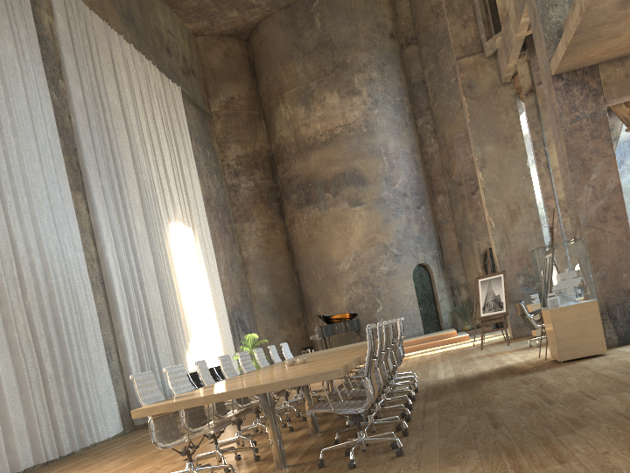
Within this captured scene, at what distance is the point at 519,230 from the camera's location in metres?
18.1

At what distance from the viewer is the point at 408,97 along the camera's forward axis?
26941 millimetres

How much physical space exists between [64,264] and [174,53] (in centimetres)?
1254

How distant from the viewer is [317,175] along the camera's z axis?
2568 cm

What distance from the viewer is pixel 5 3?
12961mm

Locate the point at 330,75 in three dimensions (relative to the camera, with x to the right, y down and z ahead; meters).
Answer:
(0.45, -5.01, 25.75)

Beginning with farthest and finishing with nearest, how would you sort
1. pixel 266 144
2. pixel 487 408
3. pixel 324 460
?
pixel 266 144 → pixel 487 408 → pixel 324 460

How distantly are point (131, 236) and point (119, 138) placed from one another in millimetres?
2241

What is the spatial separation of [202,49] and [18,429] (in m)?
19.1

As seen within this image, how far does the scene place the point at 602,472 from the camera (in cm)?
401

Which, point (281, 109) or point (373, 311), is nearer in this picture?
point (373, 311)

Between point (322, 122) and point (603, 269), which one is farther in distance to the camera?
point (322, 122)

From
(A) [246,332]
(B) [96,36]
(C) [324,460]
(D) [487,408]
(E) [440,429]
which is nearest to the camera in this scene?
(C) [324,460]

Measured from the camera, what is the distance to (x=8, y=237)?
35.7ft

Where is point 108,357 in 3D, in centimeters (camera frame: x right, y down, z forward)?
(-373, 215, 1352)

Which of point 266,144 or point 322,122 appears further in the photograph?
point 266,144

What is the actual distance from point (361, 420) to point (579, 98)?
7.16 m

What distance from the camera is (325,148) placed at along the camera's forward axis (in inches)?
1008

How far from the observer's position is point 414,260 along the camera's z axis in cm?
2529

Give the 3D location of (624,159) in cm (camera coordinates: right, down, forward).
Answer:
(984, -234, 2604)

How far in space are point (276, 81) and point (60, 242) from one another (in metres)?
15.3

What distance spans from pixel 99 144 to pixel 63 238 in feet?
10.2

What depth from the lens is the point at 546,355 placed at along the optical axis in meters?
11.1
